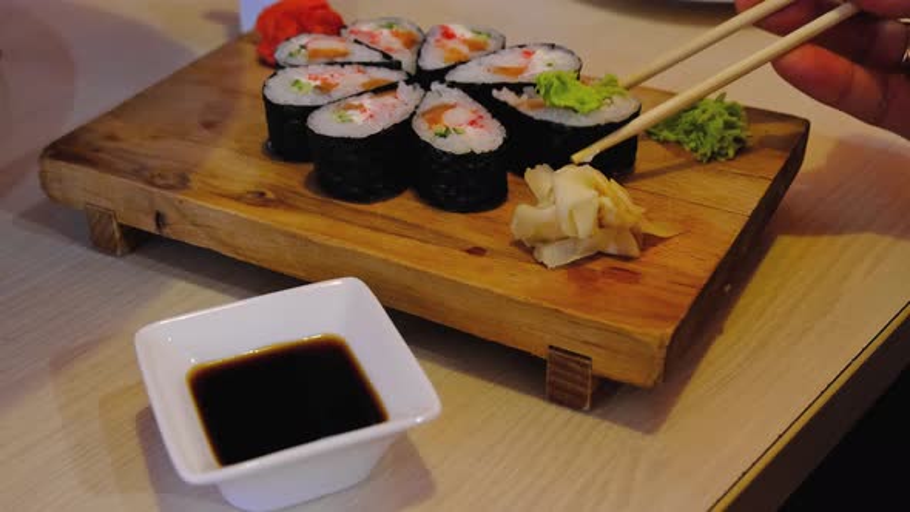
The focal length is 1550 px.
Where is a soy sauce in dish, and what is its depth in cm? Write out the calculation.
Location: (283, 397)
Opposite edges: (198, 412), (369, 383)
Size in pixels = √((369 − 198)² + (412 − 383)²) = 173 px
Physical size ≈ 5.3 cm
Depth = focal length × physical size ÷ size in pixels = 1550 × 5.3 ÷ 173 = 47.5 cm
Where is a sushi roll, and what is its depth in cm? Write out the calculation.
Location: (566, 131)
Opposite edges: (500, 117), (637, 141)
Size in pixels = √((637 − 500)² + (141 − 117)²) = 139 px
Physical size ≈ 4.9 cm
Depth = focal length × physical size ÷ size in pixels = 1550 × 4.9 ÷ 139 = 54.6 cm
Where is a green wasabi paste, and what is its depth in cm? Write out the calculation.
Location: (707, 128)
Opposite edges: (648, 131), (745, 127)
Size in pixels = √((745 − 648)² + (131 − 127)²) = 97 px
Physical size ≈ 3.6 cm
Depth = focal length × physical size ÷ size in pixels = 1550 × 3.6 ÷ 97 = 57.5 cm
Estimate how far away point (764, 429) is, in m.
0.491
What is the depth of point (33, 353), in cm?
52.6
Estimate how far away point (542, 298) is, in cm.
48.7
